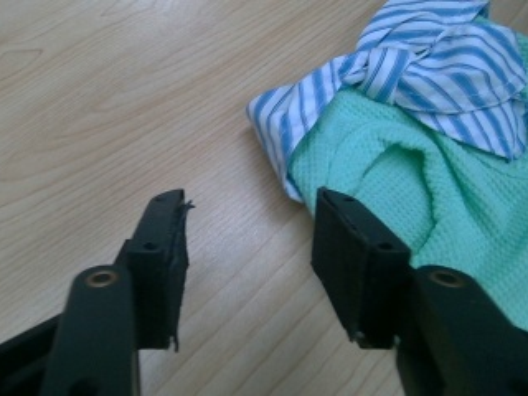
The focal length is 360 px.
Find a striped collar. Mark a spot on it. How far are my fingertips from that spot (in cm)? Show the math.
Where the fingertips would meet: at (243, 221), depth ≈ 11.4 cm
Striped collar: at (433, 70), depth ≈ 15.2 cm
Ahead = object depth - fingertip depth = 15.2 - 11.4 = 3.8 cm
Right of the fingertips ≈ 8.5 cm
Down from the fingertips ≈ -6.2 cm
Distance = √(ahead² + right² + down²) = √(3.8² + 8.5² + (-6.2)²) = 11.2 cm
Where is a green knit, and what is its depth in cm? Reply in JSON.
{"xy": [433, 198], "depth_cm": 14.9}
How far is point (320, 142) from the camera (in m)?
0.148
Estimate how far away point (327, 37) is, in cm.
19.2
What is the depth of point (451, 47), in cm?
15.6
